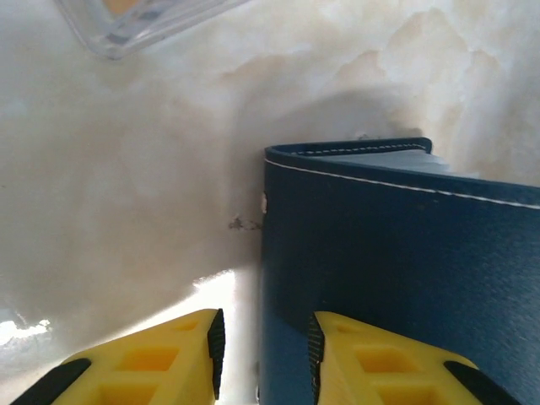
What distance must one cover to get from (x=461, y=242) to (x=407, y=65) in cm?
7.9

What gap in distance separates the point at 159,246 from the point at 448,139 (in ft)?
0.412

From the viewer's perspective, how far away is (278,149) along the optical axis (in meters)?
0.102

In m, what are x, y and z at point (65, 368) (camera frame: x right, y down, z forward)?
(-0.037, 0.030, 0.060)

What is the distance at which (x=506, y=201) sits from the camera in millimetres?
64

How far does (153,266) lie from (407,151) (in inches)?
3.82

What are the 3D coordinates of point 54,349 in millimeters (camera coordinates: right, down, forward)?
(-58, 40, 90)

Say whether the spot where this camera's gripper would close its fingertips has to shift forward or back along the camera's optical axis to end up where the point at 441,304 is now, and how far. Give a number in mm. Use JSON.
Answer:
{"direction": "back", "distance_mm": 20}

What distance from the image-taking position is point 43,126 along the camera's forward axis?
0.249 ft

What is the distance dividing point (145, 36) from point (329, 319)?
83 millimetres

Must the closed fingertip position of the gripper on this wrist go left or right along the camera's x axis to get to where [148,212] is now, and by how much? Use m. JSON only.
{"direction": "left", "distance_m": 0.033}

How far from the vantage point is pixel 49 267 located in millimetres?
84

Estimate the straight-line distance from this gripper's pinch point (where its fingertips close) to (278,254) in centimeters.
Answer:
2.0

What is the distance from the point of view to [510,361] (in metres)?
0.070

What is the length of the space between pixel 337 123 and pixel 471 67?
7.2cm

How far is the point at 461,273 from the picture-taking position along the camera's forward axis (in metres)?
0.070

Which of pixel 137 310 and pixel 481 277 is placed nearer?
pixel 481 277

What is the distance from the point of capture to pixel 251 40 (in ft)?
0.303

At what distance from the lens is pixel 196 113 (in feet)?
0.298

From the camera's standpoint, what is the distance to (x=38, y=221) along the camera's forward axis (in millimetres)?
80

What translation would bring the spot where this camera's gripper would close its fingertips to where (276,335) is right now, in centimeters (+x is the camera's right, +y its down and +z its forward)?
(0.3, 0.6, 0.9)

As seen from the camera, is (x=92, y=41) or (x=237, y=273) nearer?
(x=92, y=41)

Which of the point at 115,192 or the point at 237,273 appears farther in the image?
the point at 237,273

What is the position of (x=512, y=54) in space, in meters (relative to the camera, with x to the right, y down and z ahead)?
(0.111, -0.067, 0.147)
